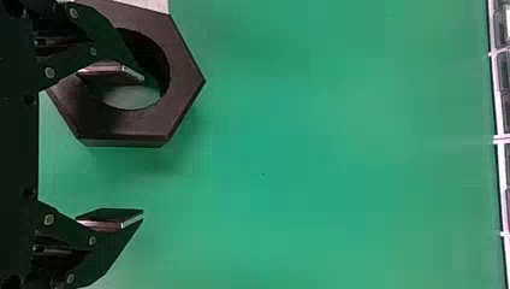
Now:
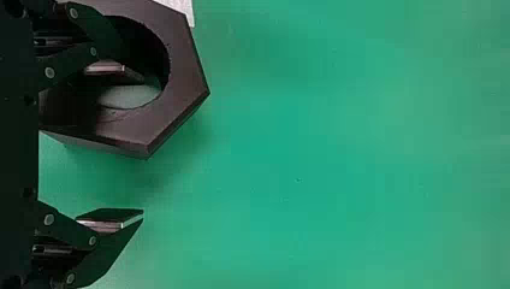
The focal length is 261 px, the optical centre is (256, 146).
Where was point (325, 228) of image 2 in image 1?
[287, 219]
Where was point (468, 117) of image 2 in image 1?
[428, 120]
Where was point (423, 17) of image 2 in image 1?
[391, 25]
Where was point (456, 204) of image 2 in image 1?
[412, 199]
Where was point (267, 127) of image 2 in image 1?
[236, 125]
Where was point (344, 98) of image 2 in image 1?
[311, 100]
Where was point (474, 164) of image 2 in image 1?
[431, 163]
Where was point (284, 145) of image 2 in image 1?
[251, 142]
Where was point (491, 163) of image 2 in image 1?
[447, 162]
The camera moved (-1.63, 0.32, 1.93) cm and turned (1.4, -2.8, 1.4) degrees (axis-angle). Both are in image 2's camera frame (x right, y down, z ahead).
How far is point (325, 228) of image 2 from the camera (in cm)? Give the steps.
In image 1: (287, 219)
Lens distortion: small
Corrected for the turn = (287, 219) rotated by (-1.4, 2.8, -1.4) degrees = (302, 226)
Disparity in x = 302 − 325 = -23 px
Pixels from centre = 302 − 256 = 46 px
Depth = (focal length × move right − pixels from centre × move ahead) ÷ disparity = (261 × (-1.63) − 46 × 1.93) ÷ (-23) = (-425.43 − 88.78) ÷ (-23) = -514.21 ÷ (-23) = 22.4 cm
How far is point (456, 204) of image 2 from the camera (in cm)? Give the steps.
In image 1: (412, 199)
Lens distortion: small
Corrected for the turn = (412, 199) rotated by (-1.4, 2.8, -1.4) degrees = (432, 203)
Disparity in x = 432 − 456 = -24 px
Pixels from centre = 432 − 256 = 176 px
Depth = (focal length × move right − pixels from centre × move ahead) ÷ disparity = (261 × (-1.63) − 176 × 1.93) ÷ (-24) = (-425.43 − 339.68) ÷ (-24) = -765.11 ÷ (-24) = 31.9 cm
